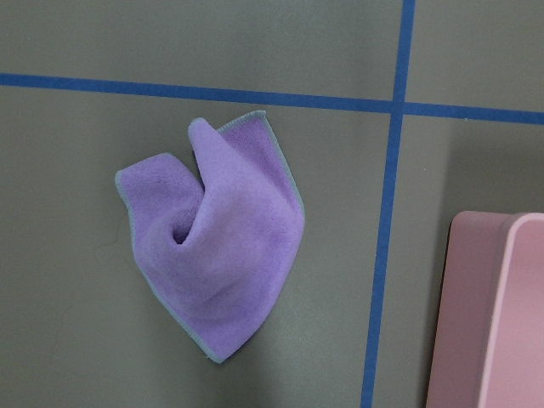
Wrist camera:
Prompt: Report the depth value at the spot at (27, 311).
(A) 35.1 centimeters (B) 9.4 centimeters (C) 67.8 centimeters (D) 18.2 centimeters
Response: (A)

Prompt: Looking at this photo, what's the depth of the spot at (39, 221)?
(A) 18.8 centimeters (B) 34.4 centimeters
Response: (B)

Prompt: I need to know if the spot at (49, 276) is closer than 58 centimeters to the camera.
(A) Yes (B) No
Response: (A)

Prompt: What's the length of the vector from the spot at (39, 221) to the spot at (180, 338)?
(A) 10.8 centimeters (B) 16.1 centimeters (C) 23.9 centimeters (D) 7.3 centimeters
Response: (B)

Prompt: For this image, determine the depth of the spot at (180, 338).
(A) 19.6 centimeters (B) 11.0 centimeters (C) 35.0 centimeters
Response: (C)

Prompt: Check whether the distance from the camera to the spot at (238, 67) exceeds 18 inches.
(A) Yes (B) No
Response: (B)

